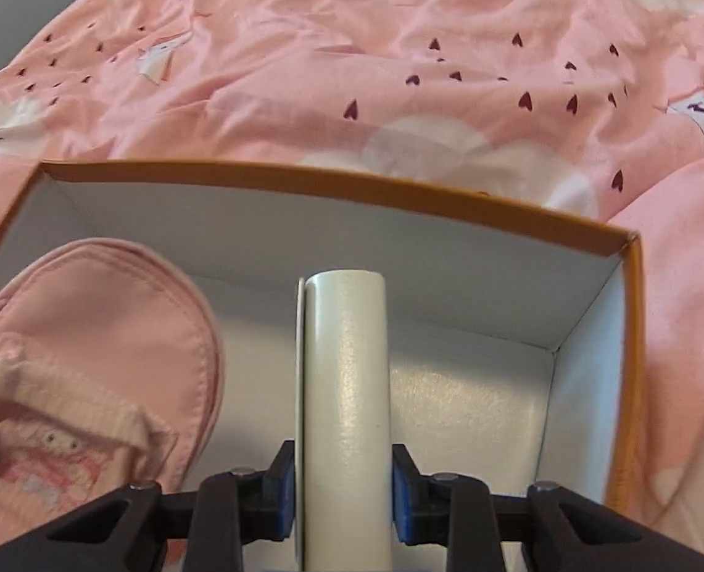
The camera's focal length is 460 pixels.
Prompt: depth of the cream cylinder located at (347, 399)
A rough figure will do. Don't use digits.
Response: one hundred twenty-three millimetres

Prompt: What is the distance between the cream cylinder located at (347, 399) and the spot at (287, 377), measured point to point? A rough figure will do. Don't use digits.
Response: one hundred thirty-nine millimetres

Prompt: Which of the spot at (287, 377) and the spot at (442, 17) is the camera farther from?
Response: the spot at (442, 17)

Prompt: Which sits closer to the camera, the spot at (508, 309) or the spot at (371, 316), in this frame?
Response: the spot at (371, 316)

